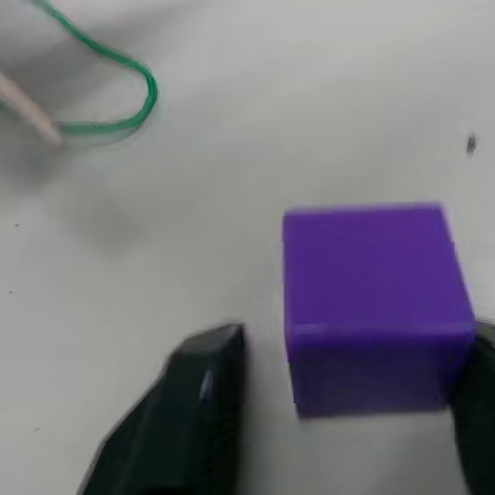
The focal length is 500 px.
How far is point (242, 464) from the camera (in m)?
0.089
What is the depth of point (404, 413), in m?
0.094
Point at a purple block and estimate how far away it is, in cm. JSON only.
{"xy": [375, 309], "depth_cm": 7.5}
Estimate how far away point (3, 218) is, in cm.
14.0
